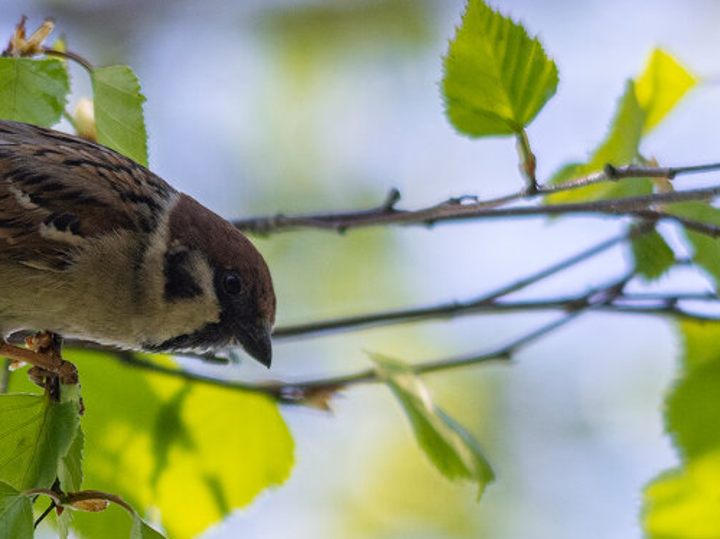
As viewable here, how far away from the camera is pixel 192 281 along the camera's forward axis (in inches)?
233

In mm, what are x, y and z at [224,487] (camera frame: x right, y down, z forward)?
(-241, 389, 4783)

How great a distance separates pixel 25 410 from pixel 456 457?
0.89m

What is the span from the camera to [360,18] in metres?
16.4

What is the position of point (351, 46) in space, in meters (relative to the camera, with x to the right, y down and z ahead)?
(-0.05, -1.36, 16.52)

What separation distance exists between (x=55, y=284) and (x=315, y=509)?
26.2 feet

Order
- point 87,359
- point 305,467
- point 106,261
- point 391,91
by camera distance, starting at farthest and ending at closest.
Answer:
point 391,91
point 305,467
point 106,261
point 87,359

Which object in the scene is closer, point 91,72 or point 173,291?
point 91,72

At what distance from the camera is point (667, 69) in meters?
4.59

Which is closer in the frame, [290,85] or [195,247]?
[195,247]

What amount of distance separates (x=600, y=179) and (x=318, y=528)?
1023 cm

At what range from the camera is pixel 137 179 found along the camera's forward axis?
20.5 feet

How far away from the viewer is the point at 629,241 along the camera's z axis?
4.76m

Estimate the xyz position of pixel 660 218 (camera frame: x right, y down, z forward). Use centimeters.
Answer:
(45, -8, 409)

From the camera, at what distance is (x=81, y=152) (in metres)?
5.98

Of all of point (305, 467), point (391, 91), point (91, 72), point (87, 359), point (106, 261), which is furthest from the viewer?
point (391, 91)

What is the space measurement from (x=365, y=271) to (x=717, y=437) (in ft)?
29.7

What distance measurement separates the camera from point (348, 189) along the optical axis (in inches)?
573

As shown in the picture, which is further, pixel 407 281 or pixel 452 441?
pixel 407 281

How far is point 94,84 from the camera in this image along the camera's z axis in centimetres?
419

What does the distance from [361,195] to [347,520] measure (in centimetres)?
178

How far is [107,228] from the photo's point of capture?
19.4 ft

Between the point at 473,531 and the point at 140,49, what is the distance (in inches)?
165
